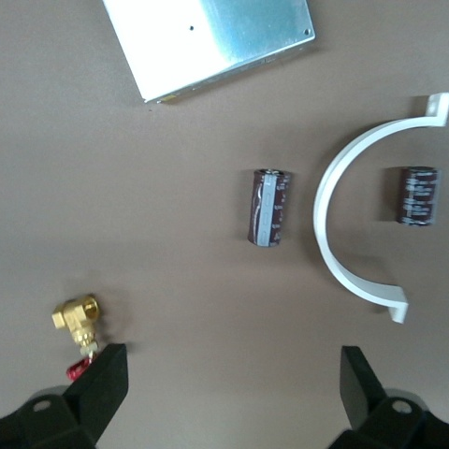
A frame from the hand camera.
(1) right or left: where does the curved white strip have to go to get to the silver plate near (181, 46)?
Solution: left
(2) right or left: where does the dark-brown cylindrical electrolytic capacitor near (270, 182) have to go to get to the curved white strip?
Solution: right
(3) In the image, does the dark-brown cylindrical electrolytic capacitor appear up or down from the curved white strip?
Solution: up
(4) To reach the dark-brown cylindrical electrolytic capacitor in this image, which way should the silver plate near (181, 46) go vertically?
Solution: down
